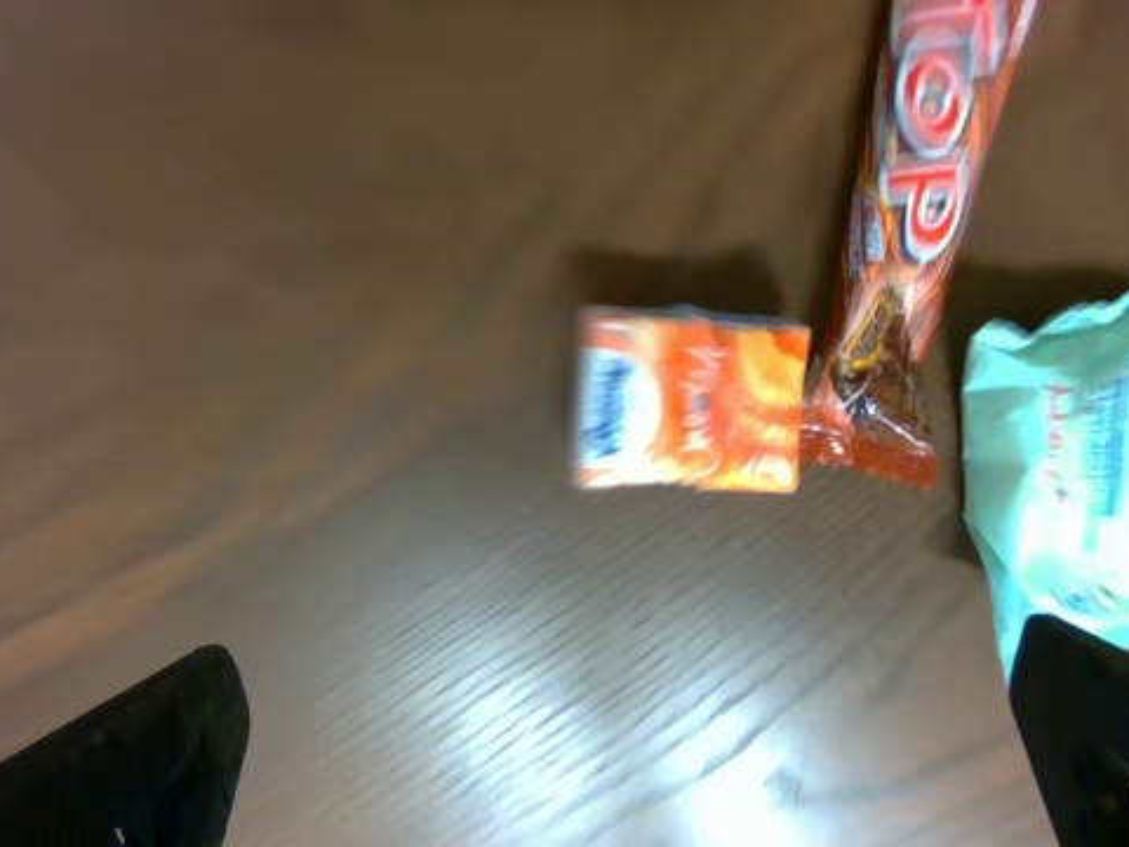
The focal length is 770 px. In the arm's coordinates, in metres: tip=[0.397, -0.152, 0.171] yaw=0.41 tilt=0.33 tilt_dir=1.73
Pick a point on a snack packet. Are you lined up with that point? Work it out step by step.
Snack packet: at (692, 377)
Where the gripper would land: (570, 472)
Error right in the picture ≈ 0.040 m
Error up in the picture ≈ 0.032 m
Picture right, in the arm's axes = (cos(yaw), sin(yaw)) = (cos(0.41), sin(0.41)) = (0.917, 0.399)
Picture up, in the arm's axes = (-sin(yaw), cos(yaw)) = (-0.399, 0.917)
Move = error right × picture right + error up × picture up = 0.040 × (0.917, 0.399) + 0.032 × (-0.399, 0.917) = (0.024, 0.045) m
Target = tip + move = (0.397, -0.152) + (0.024, 0.045) = (0.421, -0.107) m
Length of the move = √(0.024² + 0.045²) = 0.051 m
Lined up (within 0.02 m)? 0.051 ≥ 0.02, so no
